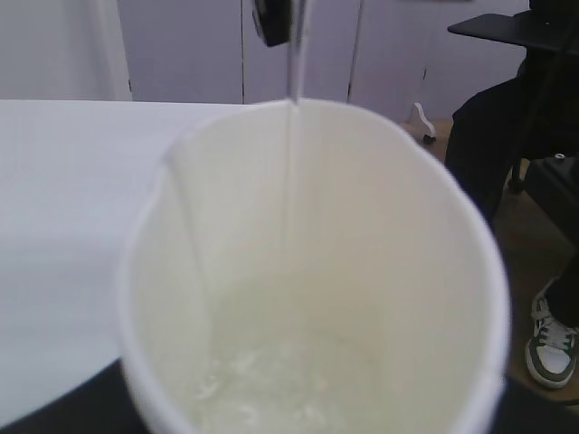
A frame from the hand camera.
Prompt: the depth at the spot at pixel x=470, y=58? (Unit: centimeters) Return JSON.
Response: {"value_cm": 183}

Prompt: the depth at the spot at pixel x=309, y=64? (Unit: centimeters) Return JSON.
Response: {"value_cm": 165}

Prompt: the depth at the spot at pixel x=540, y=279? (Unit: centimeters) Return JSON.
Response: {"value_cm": 131}

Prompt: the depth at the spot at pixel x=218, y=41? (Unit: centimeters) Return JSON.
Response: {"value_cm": 142}

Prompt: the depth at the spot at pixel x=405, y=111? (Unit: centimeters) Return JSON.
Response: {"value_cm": 193}

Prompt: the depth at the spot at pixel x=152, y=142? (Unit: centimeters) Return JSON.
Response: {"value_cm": 39}

